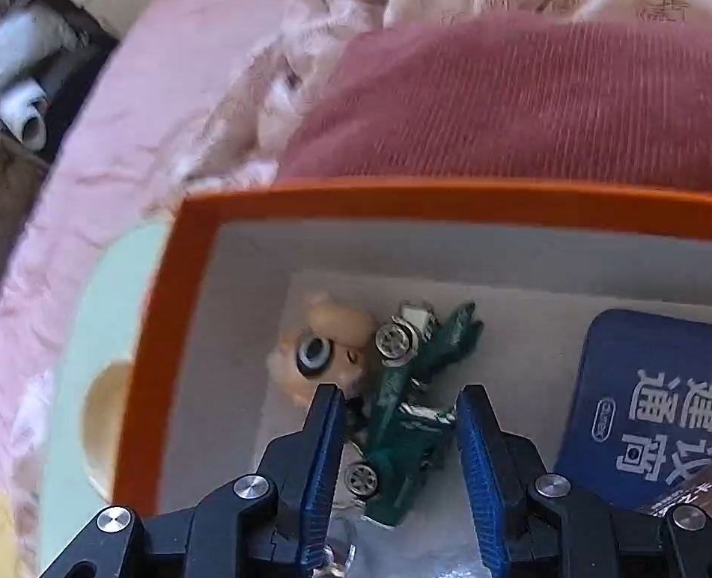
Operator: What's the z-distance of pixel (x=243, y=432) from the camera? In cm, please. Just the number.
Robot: 16.1
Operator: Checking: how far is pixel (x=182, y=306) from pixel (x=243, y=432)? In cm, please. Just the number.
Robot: 5.2
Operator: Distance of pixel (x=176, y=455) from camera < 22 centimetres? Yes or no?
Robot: yes
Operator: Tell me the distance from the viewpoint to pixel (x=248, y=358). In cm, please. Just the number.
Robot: 16.4
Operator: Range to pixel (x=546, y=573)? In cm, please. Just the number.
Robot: 5.9
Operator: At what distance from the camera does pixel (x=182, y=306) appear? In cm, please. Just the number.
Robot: 14.3
